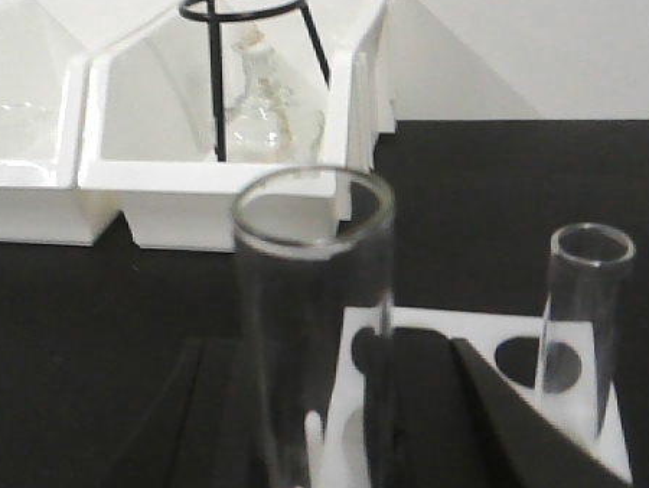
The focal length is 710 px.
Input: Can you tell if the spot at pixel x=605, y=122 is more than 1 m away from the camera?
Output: no
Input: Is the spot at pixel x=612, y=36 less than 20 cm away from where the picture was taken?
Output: no
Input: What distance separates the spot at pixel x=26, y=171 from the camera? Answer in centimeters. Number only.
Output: 40.9
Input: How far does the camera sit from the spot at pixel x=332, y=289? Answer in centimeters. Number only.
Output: 8.7
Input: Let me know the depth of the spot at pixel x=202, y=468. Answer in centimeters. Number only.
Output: 8.3
